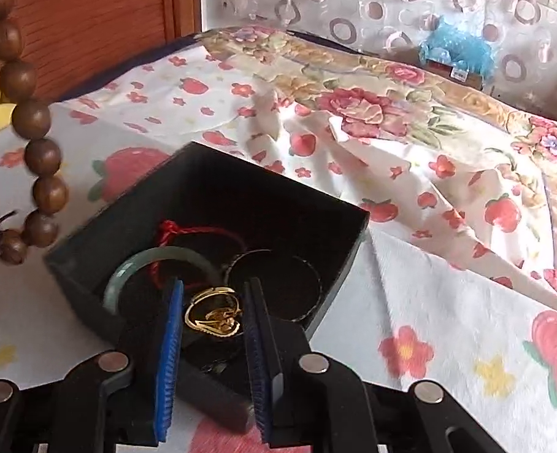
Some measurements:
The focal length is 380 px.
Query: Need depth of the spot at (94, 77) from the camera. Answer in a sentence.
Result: The z-distance from the camera to the spot at (94, 77) is 90.4 centimeters.
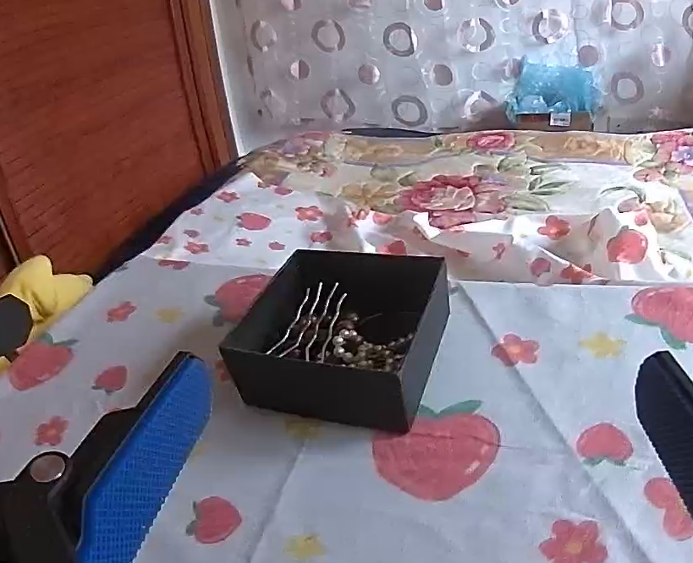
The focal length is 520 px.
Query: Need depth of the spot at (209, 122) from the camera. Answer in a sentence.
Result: The z-distance from the camera to the spot at (209, 122) is 146.7 centimeters.
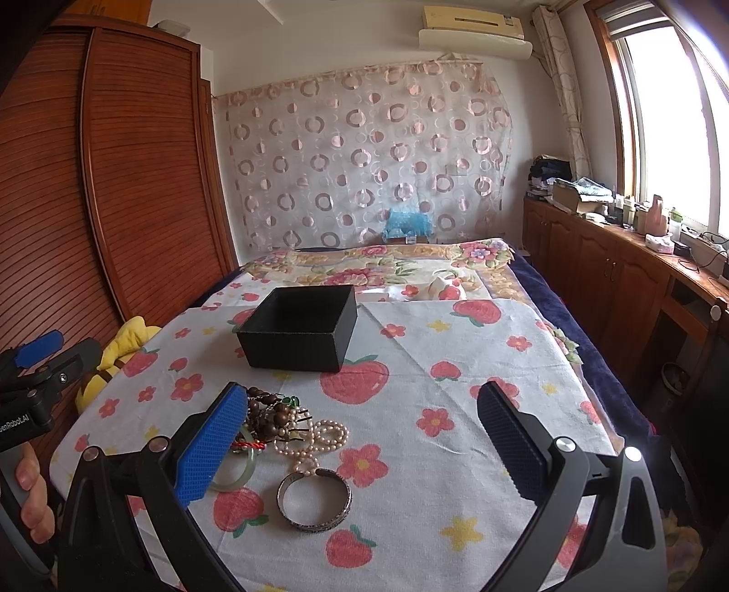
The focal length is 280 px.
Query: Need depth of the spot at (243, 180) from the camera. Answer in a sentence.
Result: The z-distance from the camera to the spot at (243, 180) is 202.3 centimeters.
